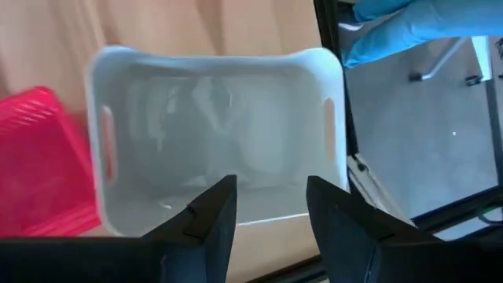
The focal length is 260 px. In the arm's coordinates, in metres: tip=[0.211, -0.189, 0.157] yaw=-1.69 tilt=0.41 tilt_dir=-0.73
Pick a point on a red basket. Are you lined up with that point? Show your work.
Red basket: pixel (48, 208)
Where the gripper would land: (225, 158)
Error right in the image ≈ -0.168 m
Error up in the image ≈ -0.044 m
Image right, in the arm's axes = (cos(yaw), sin(yaw)) = (cos(-1.69), sin(-1.69)) = (-0.119, -0.993)
Image up, in the arm's axes = (-sin(yaw), cos(yaw)) = (0.993, -0.119)
Move = error right * image right + error up * image up = -0.168 * (-0.119, -0.993) + (-0.044) * (0.993, -0.119) = (-0.024, 0.172) m
Goal = tip + move = (0.211, -0.189) + (-0.024, 0.172) = (0.187, -0.017) m
Distance to move = sqrt((-0.024)^2 + 0.172^2) = 0.174 m
Lined up (within 0.02 m)? 0.174 >= 0.02, so no
